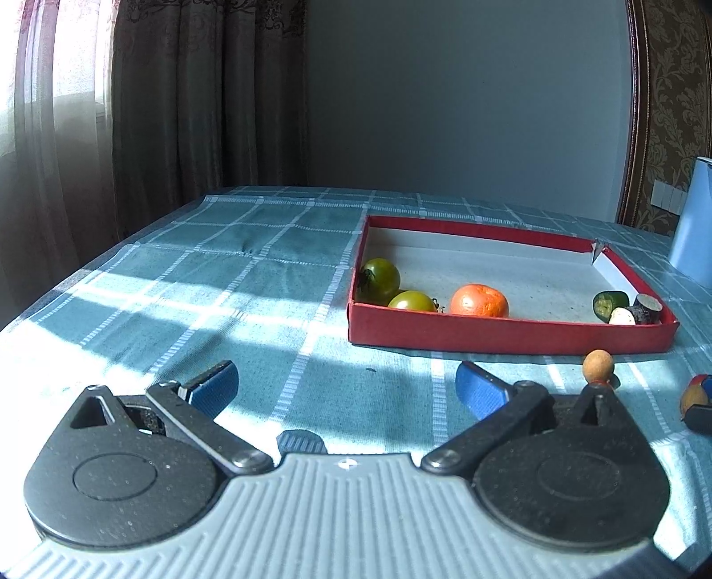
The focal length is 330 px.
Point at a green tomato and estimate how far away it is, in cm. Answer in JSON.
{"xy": [379, 278], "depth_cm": 25.7}
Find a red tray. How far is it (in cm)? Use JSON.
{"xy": [550, 276], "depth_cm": 32.1}
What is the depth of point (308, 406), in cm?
17.5
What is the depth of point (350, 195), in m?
0.598
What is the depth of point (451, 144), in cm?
106.2
